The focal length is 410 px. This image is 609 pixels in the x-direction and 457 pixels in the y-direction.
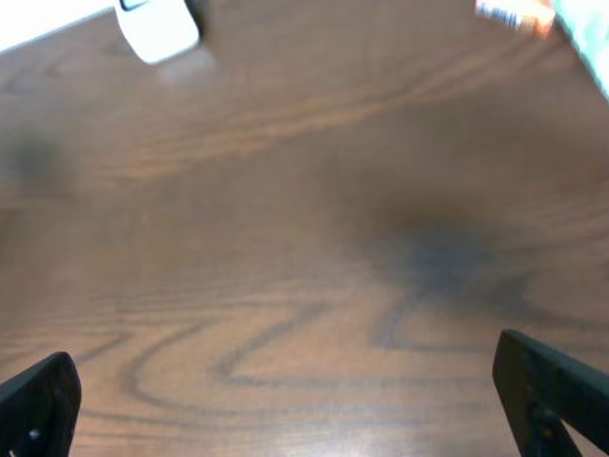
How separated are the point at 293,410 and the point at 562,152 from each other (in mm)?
302

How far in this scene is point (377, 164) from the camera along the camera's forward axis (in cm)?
39.1

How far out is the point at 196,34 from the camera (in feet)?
1.67

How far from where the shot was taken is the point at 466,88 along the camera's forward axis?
39.8cm

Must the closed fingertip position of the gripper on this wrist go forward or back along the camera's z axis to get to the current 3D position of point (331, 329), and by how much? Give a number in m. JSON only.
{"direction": "forward", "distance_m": 0.247}

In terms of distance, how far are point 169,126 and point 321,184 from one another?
214 millimetres

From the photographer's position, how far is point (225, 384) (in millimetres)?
346

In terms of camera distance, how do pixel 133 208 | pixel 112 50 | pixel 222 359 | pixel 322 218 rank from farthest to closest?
pixel 112 50
pixel 133 208
pixel 322 218
pixel 222 359

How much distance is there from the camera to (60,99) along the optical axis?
0.56 meters

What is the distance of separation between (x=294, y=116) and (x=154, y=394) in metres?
0.31

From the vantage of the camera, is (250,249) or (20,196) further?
(20,196)

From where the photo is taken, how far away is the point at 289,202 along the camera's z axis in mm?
399

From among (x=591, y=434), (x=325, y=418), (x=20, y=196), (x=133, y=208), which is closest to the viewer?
(x=591, y=434)

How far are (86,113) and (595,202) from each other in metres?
0.57

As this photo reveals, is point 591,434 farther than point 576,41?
No

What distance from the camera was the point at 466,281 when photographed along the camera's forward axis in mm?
331

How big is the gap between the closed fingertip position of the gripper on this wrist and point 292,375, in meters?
0.26

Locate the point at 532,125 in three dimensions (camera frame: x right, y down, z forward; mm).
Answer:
(196, -89, 368)

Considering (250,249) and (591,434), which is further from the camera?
(250,249)

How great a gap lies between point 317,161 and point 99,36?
43.8 centimetres

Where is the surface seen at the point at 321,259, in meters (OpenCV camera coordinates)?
(0.014, 0.027, 0.368)

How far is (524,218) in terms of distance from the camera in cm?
33.9

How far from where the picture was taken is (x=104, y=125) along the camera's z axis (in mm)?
516

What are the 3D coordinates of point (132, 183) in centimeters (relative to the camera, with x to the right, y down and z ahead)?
(-20.0, -5.2, 46.3)

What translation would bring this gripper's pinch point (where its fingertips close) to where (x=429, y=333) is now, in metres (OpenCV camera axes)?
(0.102, 0.046, 0.228)

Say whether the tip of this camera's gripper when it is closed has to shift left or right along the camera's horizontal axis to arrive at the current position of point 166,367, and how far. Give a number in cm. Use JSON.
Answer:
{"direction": "left", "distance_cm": 11.8}

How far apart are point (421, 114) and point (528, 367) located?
35.0 centimetres
